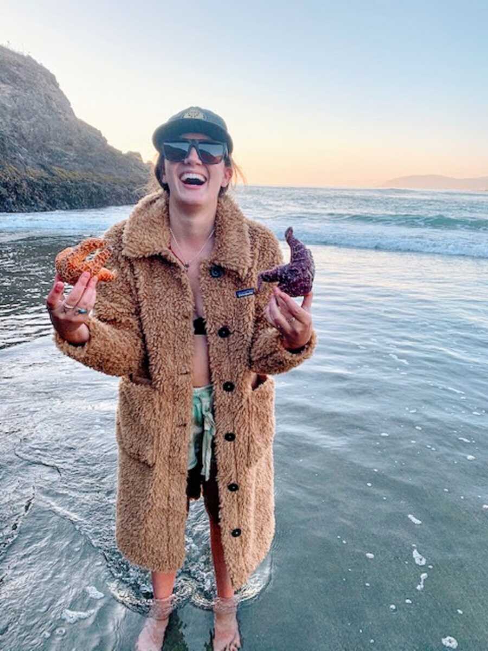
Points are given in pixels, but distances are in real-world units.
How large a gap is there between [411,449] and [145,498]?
2966 millimetres

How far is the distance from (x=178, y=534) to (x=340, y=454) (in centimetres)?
234

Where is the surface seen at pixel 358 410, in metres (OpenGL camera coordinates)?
(1.21, -0.90, -5.23)

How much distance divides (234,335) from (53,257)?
13075 mm

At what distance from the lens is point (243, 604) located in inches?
116

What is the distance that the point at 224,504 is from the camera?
7.85ft

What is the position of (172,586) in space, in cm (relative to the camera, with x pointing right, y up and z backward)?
(-40, -146, -277)

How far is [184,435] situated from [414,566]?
197cm

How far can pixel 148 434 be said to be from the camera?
231 cm

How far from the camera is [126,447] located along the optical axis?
2.41 meters

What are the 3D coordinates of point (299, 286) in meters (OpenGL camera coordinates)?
(0.23, 0.16, -2.03)

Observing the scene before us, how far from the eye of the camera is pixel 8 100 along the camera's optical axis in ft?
163

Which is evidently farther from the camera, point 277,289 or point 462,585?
point 462,585

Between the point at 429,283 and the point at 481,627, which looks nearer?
the point at 481,627

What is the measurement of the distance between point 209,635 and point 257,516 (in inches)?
30.0

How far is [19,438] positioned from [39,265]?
900 centimetres

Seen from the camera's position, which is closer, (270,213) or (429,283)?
(429,283)

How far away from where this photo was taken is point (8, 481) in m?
3.86

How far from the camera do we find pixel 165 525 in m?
2.42

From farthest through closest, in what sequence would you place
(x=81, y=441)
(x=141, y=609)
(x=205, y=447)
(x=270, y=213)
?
(x=270, y=213) → (x=81, y=441) → (x=141, y=609) → (x=205, y=447)

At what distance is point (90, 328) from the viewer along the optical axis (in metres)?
2.06

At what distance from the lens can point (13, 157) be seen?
36.4 meters

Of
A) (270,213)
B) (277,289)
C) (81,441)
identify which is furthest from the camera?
(270,213)
